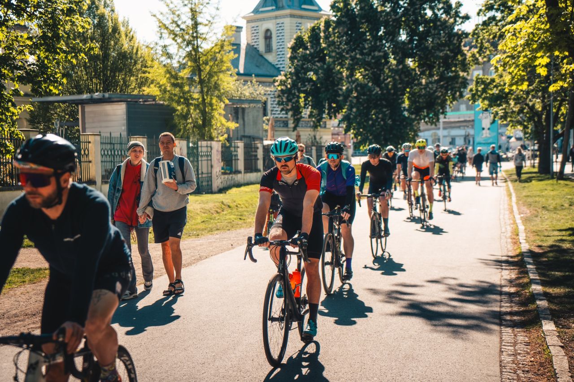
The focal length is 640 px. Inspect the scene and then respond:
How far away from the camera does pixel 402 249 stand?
11742 millimetres

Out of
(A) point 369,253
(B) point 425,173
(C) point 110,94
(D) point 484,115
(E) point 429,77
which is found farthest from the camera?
(D) point 484,115

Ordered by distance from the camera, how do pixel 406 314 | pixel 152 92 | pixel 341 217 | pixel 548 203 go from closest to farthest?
1. pixel 406 314
2. pixel 341 217
3. pixel 548 203
4. pixel 152 92

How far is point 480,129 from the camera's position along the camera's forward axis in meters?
52.3

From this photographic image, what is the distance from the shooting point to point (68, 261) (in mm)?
3244

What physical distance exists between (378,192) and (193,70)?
73.6 feet

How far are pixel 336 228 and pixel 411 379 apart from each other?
437 cm

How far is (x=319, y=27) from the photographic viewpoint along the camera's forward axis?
155ft

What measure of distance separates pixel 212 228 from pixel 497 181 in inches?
985

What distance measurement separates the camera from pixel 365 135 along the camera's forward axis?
130ft

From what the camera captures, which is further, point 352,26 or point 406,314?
point 352,26

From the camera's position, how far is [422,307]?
7.30 m

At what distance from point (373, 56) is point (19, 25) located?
27087mm

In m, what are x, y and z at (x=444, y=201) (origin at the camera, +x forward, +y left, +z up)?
(20.22, -5.00, -0.34)

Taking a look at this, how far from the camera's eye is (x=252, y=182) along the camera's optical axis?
3108 cm

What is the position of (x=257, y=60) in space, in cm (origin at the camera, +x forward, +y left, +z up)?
(7619, 352, 1570)

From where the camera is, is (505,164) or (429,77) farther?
(505,164)

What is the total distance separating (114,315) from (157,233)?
4.31 ft

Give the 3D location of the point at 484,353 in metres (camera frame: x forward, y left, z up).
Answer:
(5.61, -1.74, -1.43)

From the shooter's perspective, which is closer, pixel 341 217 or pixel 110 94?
pixel 341 217

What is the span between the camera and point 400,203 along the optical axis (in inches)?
859

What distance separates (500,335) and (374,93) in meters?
33.3

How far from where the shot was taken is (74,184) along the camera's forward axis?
10.5ft
